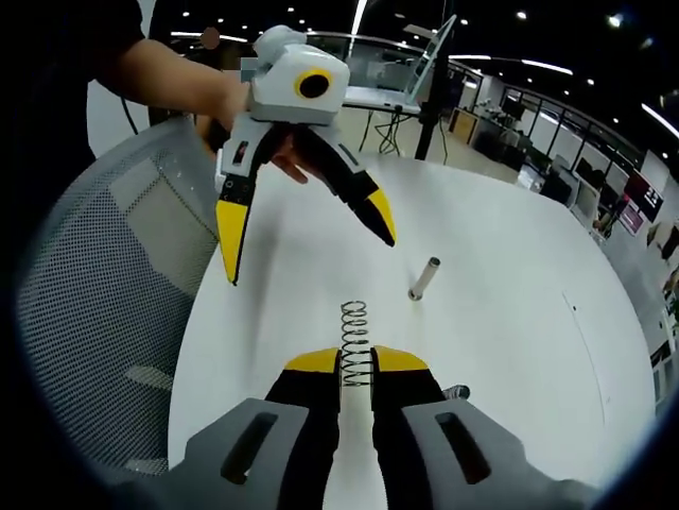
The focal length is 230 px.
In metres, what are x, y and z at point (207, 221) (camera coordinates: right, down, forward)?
(-0.193, -0.040, 0.263)

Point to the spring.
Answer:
[357, 335]

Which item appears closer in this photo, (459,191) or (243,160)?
(243,160)

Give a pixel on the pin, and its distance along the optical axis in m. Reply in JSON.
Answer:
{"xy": [424, 277], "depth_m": 0.216}

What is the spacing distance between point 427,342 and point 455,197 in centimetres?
35.0

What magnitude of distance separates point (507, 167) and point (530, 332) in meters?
5.027

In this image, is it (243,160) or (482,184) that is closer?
(243,160)

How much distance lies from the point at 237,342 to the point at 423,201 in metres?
0.373

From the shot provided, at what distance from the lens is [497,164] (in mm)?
3584

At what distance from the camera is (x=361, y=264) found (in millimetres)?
266

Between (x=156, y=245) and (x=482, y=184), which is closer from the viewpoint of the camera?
(x=156, y=245)

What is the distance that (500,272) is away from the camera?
0.288 m

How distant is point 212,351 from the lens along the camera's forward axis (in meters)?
0.163

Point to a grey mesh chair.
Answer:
(127, 275)

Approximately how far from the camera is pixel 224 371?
15.3cm

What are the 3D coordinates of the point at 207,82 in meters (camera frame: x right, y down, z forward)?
(-0.147, -0.176, 0.149)

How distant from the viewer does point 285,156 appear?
21.8cm

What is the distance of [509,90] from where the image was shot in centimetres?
345.5

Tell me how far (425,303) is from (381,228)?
10.5 cm

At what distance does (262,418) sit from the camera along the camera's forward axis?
0.050m
